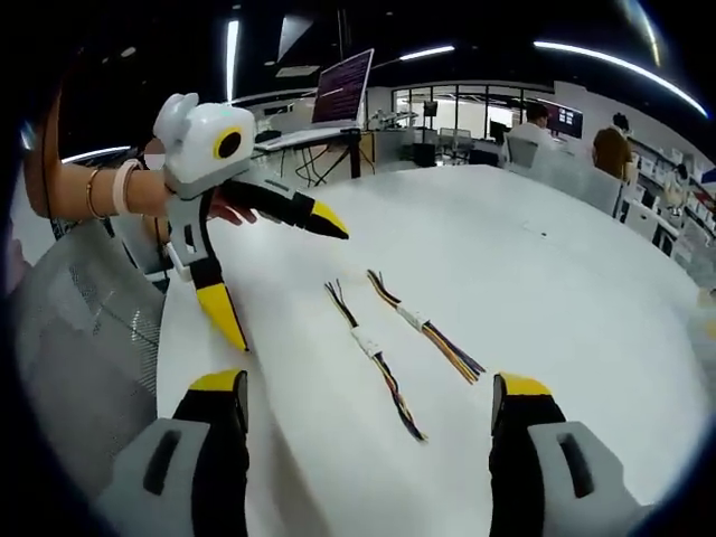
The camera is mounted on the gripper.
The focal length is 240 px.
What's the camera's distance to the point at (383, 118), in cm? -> 418 centimeters.
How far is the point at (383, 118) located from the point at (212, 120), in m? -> 5.15 meters.
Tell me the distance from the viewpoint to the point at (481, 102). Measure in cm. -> 378 centimeters.
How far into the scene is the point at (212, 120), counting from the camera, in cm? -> 12 centimeters.
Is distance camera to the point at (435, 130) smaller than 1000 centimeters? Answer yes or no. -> Yes.
